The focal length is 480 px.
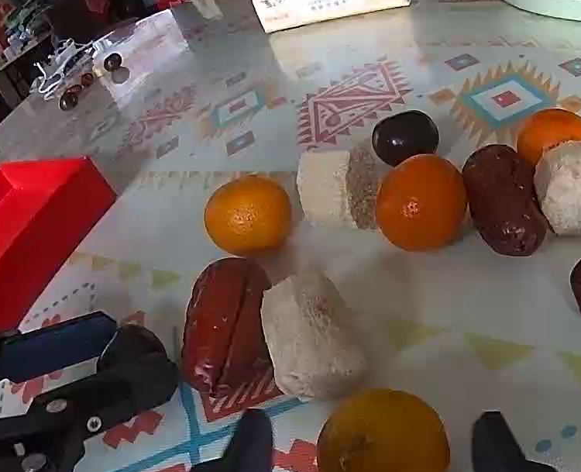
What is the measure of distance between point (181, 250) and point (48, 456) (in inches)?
5.31

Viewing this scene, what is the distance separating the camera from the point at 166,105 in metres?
0.401

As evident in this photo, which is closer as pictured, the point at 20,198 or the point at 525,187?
the point at 525,187

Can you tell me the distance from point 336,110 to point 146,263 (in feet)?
0.451

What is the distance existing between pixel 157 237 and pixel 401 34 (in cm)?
22.8

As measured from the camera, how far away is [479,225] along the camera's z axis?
15.2 centimetres

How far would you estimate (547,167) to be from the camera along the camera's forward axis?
142 mm

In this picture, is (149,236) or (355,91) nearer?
(149,236)

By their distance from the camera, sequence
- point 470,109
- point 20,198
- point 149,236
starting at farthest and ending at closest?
point 20,198, point 149,236, point 470,109

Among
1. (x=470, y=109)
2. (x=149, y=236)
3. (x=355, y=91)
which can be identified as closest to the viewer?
(x=470, y=109)

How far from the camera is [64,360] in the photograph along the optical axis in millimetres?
182

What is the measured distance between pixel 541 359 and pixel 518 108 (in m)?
0.143

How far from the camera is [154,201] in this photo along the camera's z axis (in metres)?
0.281

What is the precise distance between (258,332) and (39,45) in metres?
4.171

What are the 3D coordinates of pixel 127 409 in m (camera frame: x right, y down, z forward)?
(-0.055, 0.054, 0.142)

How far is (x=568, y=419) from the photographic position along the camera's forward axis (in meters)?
0.107

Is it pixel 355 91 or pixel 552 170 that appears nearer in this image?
pixel 552 170

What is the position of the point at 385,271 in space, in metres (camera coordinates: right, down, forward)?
(0.035, 0.013, 0.172)

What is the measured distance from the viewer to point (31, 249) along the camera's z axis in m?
0.260

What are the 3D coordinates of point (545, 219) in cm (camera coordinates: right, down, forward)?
(8.5, -0.7, 14.3)

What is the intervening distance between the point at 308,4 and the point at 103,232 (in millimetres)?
265

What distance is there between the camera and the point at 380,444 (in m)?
0.095

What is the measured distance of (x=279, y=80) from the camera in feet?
1.119
